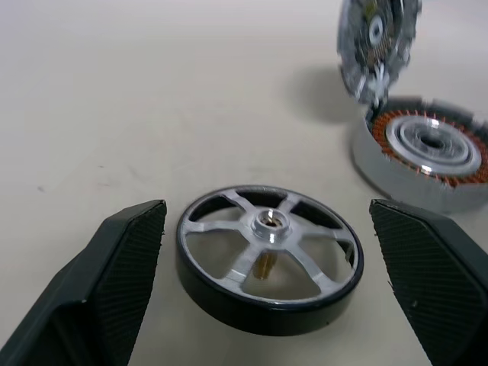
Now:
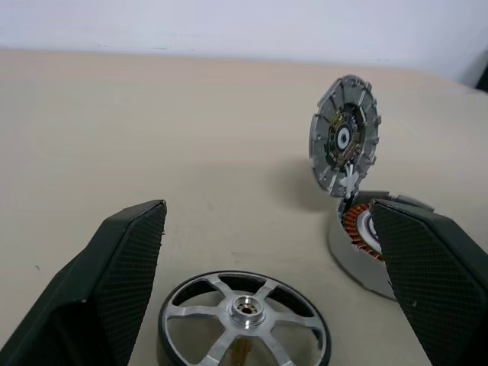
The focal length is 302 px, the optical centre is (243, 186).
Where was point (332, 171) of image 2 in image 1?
[360, 72]
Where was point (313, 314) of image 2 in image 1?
[341, 226]
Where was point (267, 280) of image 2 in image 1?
[289, 194]
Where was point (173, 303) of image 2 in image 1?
[190, 219]
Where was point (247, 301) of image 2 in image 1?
[271, 215]
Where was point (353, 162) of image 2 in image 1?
[384, 60]
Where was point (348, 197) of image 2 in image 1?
[376, 104]
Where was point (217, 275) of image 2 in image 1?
[235, 191]
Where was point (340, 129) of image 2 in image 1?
[373, 18]
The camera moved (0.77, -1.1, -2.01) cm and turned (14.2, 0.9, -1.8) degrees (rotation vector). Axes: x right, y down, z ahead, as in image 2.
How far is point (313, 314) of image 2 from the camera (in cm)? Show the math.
Same point in image 1: (341, 226)
Lens distortion: small
Corrected for the turn = (341, 226) rotated by (-14.2, -0.9, 1.8) degrees = (340, 309)
Parallax in x = 340 − 313 = 27 px
Pixels from centre = 340 − 243 = 97 px
Depth = (focal length × move right − pixels from centre × move ahead) / parallax = (302 × 0.77 − 97 × (-2.01)) / 27 = (232.54 − (-194.97)) / 27 = 427.51 / 27 = 15.8 cm
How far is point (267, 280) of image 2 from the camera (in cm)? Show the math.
Same point in image 1: (289, 194)
Lens distortion: small
Corrected for the turn = (289, 194) rotated by (-14.2, -0.9, 1.8) degrees = (284, 272)
Parallax in x = 284 − 267 = 17 px
Pixels from centre = 284 − 243 = 41 px
Depth = (focal length × move right − pixels from centre × move ahead) / parallax = (302 × 0.77 − 41 × (-2.01)) / 17 = (232.54 − (-82.41)) / 17 = 314.95 / 17 = 18.5 cm
